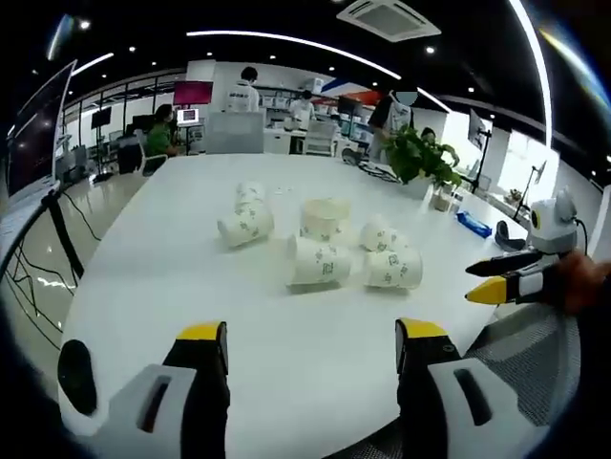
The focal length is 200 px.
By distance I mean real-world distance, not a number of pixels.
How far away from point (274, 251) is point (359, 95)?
518.5 centimetres

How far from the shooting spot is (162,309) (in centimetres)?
20.5

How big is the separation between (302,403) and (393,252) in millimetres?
256

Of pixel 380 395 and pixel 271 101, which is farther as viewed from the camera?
pixel 271 101

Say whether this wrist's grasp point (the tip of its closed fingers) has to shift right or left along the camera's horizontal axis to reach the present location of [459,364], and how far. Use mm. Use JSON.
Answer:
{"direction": "right", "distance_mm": 63}

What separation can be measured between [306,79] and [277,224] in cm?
433.5

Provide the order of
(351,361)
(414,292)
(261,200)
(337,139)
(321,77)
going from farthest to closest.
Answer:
(321,77), (337,139), (261,200), (414,292), (351,361)

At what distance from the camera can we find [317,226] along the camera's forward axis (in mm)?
332

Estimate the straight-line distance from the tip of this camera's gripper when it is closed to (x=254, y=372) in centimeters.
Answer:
12.7

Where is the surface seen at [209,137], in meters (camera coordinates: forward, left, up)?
(1.241, 0.744, 0.682)

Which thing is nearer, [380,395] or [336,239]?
[380,395]

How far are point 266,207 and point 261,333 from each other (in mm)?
218

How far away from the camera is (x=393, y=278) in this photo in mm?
293

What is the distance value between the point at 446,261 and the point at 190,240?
57.2 centimetres

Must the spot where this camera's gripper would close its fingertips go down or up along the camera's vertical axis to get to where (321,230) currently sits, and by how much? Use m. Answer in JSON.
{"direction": "up", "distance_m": 0.049}

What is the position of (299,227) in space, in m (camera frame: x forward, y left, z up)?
(0.444, 0.025, 0.007)

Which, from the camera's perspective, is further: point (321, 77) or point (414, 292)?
point (321, 77)

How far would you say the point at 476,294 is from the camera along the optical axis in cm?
18.4

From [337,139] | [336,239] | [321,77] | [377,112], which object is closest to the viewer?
[336,239]

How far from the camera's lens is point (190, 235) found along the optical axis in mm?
355

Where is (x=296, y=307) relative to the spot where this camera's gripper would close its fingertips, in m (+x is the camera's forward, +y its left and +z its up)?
(0.137, 0.017, -0.055)

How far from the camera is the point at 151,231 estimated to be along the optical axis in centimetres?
33.8

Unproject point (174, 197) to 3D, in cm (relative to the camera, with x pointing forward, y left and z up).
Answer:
(48.7, 39.8, 9.5)

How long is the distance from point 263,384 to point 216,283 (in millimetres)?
165

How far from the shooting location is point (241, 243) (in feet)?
1.10

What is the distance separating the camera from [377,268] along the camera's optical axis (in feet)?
0.96

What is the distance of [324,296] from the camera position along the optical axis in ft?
0.94
